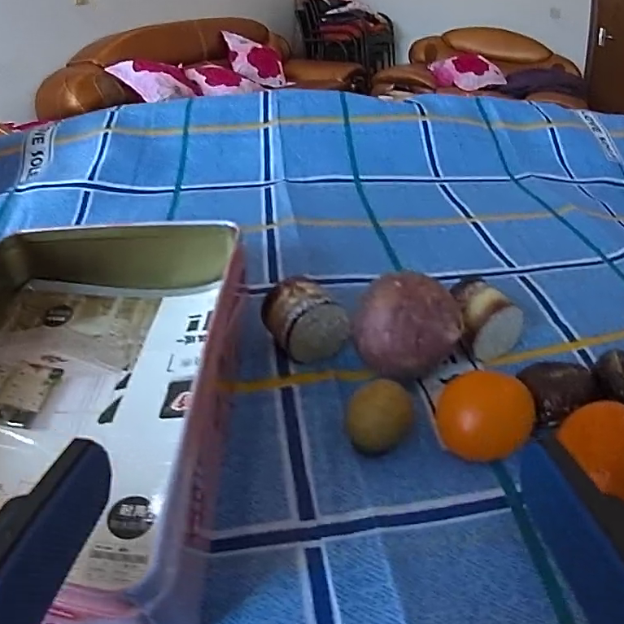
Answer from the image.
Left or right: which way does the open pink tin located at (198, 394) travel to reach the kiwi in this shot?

right

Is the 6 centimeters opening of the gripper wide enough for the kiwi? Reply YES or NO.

YES

